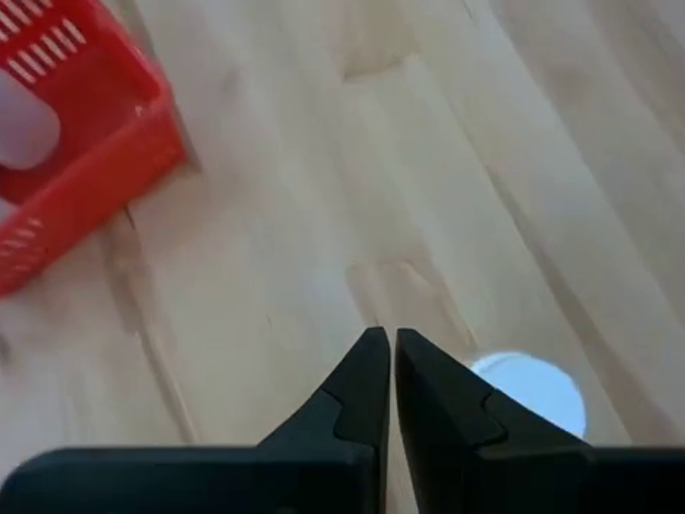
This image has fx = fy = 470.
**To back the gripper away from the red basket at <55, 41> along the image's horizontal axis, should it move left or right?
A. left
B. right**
B.

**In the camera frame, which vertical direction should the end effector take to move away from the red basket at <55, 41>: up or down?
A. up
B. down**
B.

